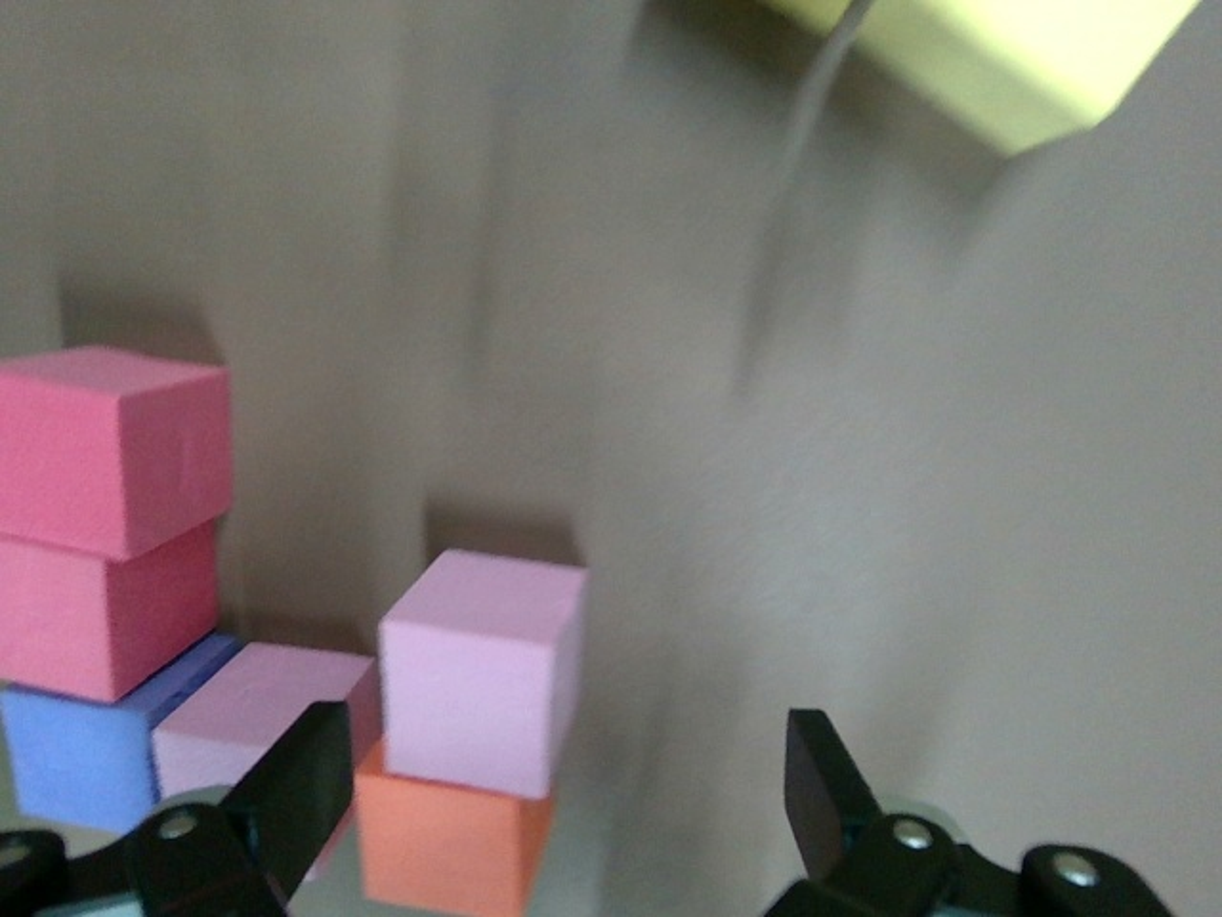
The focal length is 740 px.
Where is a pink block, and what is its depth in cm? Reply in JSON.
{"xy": [482, 640], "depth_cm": 24.3}
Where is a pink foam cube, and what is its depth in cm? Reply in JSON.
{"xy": [90, 625], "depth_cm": 26.7}
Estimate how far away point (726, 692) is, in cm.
30.3
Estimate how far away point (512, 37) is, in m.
0.24
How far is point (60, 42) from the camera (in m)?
0.27
